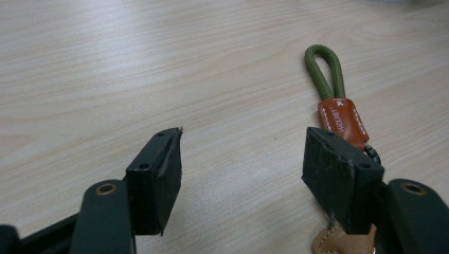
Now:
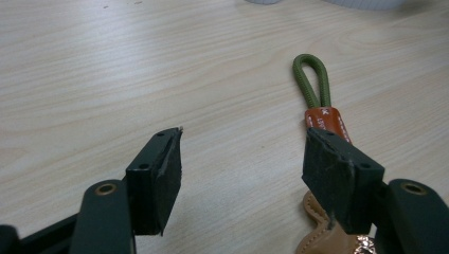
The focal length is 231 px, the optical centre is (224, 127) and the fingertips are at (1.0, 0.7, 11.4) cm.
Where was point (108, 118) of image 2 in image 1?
[115, 106]
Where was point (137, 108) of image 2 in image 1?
[144, 97]
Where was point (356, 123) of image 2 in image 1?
[371, 115]
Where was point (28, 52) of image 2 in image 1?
[32, 39]
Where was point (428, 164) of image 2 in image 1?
[446, 159]
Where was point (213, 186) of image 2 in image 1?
[225, 178]
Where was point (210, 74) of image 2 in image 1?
[219, 64]
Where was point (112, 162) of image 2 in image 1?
[120, 152]
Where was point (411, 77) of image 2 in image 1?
[426, 70]
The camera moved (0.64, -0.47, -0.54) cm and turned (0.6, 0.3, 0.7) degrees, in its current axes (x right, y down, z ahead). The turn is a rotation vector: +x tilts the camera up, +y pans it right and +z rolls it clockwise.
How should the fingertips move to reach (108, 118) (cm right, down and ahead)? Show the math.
In image 1: (115, 106)
Lens distortion: small
Corrected for the turn = (115, 106) rotated by (-0.6, -0.3, -0.7) degrees = (113, 110)
Parallax in y = 110 - 118 = -8 px, too small to triangulate
Depth by eye: about 15.2 cm
Right of the camera = (x - centre x) * depth / focal length = (108 - 224) * 15.2 / 231 = -7.6 cm
Down from the camera = (y - centre y) * depth / focal length = (118 - 127) * 15.2 / 231 = -0.6 cm
From the fingertips = (right, down, depth) - fingertips = (-7.6, -0.6, 15.2) - (1.0, 0.7, 11.4) = (-8.6, -1.3, 3.8) cm
Between the fingers? no
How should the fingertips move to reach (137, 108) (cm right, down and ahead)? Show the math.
In image 1: (144, 97)
Lens distortion: small
Corrected for the turn = (144, 97) rotated by (-0.6, -0.3, -0.7) degrees = (142, 100)
Parallax in y = 100 - 108 = -8 px, too small to triangulate
Depth by eye: about 15.9 cm
Right of the camera = (x - centre x) * depth / focal length = (137 - 224) * 15.9 / 231 = -6.0 cm
Down from the camera = (y - centre y) * depth / focal length = (108 - 127) * 15.9 / 231 = -1.3 cm
From the fingertips = (right, down, depth) - fingertips = (-6.0, -1.3, 15.9) - (1.0, 0.7, 11.4) = (-7.0, -2.0, 4.5) cm
Between the fingers? no
